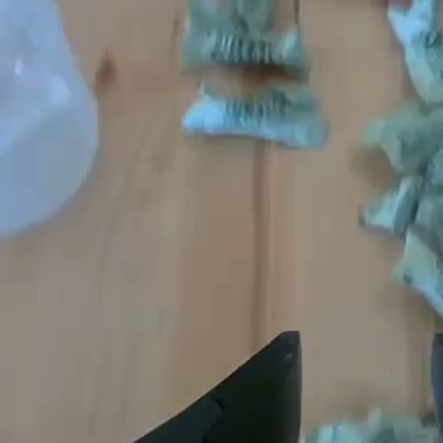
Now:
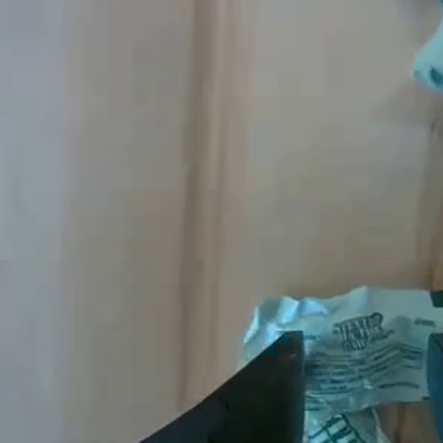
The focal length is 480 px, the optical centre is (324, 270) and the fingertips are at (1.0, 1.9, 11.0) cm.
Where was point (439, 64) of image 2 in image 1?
[407, 272]
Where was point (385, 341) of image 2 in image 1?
out of view
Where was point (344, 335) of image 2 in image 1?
out of view
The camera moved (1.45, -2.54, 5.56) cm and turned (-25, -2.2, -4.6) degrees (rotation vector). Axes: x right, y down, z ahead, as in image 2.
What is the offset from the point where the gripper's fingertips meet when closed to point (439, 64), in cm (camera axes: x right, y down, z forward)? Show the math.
In image 1: (407, 272)
Lens distortion: small
Without the rotation = (407, 272) rotated by (25, 2.2, 4.6) degrees = (444, 57)
Parallax in y = 57 - 64 = -7 px, too small to triangulate
Estimated depth ≈ 9.8 cm
Right of the camera = (x - centre x) · depth / focal length = (439 - 324) · 9.8 / 480 = 2.3 cm
Down from the camera = (y - centre y) · depth / focal length = (64 - 270) · 9.8 / 480 = -4.2 cm
Offset = (right, down, depth) - fingertips = (2.3, -4.2, 9.8) - (1.0, 1.9, 11.0) = (1.3, -6.1, -1.2) cm
Between the fingers? no
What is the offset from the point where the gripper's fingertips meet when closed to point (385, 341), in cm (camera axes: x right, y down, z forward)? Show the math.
In image 1: out of view, so can't triangulate
Estimated depth ≈ 11.2 cm
Right of the camera = (x - centre x) · depth / focal length = (385 - 324) · 11.2 / 480 = 1.4 cm
Down from the camera = (y - centre y) · depth / focal length = (341 - 270) · 11.2 / 480 = 1.7 cm
Offset = (right, down, depth) - fingertips = (1.4, 1.7, 11.2) - (1.0, 1.9, 11.0) = (0.4, -0.2, 0.2) cm
Between the fingers? yes
